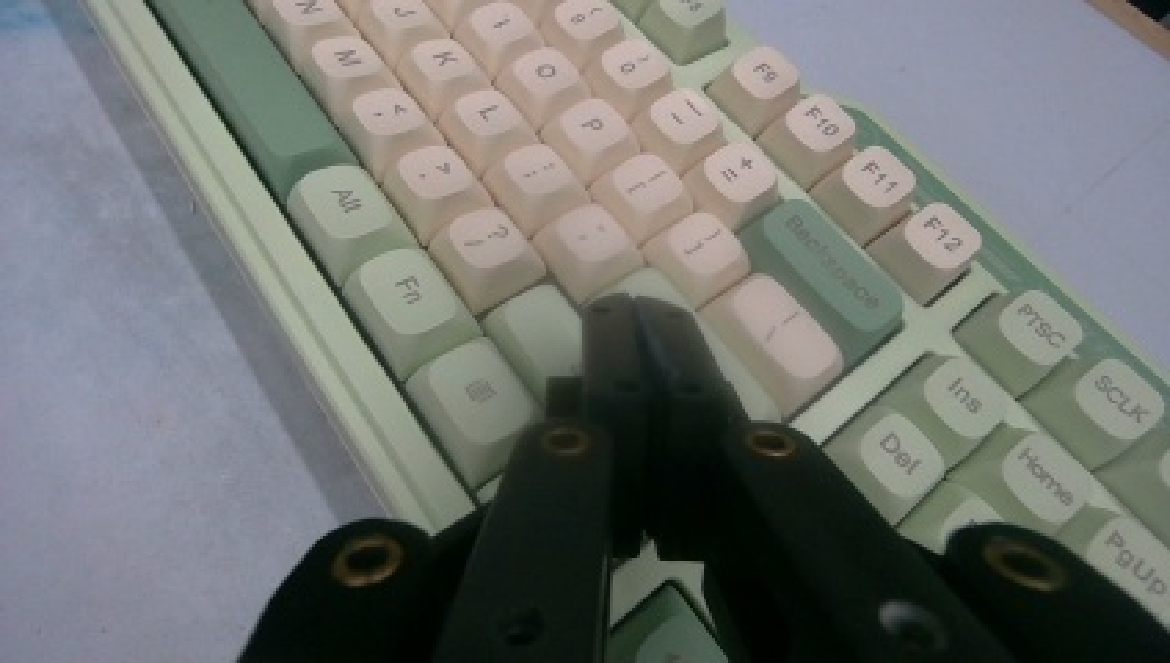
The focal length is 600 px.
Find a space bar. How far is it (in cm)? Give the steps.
Location: (285, 133)
Edges: (217, 104), (281, 62)
Size in the image = √((281 - 217)² + (104 - 62)²) = 77 px
Real size ≈ 1.6 cm
Distance from the camera = focal length · real size / size in the image = 600 · 1.6 / 77 = 12.5 cm
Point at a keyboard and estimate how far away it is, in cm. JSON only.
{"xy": [470, 164], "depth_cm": 13.0}
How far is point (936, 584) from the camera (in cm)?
5.1
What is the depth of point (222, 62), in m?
0.127
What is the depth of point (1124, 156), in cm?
23.5
